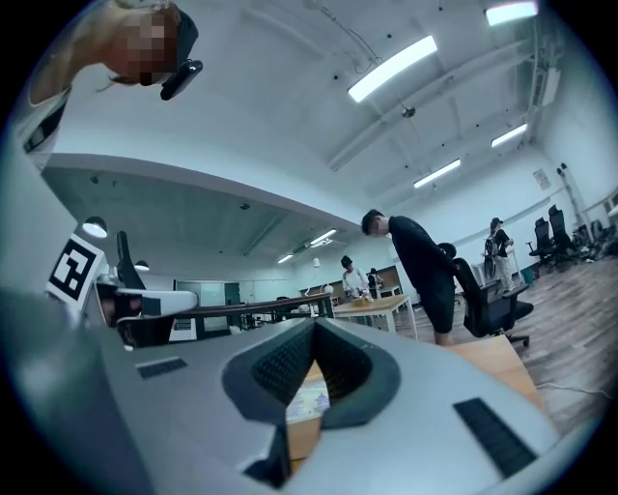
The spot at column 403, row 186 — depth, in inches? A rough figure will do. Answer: 138 in
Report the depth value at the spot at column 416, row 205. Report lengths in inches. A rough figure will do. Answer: 156 in
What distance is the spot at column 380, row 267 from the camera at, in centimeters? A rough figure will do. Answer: 468 cm
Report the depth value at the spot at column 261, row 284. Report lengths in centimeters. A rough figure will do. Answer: 564 cm
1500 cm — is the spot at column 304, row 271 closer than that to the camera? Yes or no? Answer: Yes
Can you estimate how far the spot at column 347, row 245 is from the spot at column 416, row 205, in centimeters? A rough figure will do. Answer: 287 cm
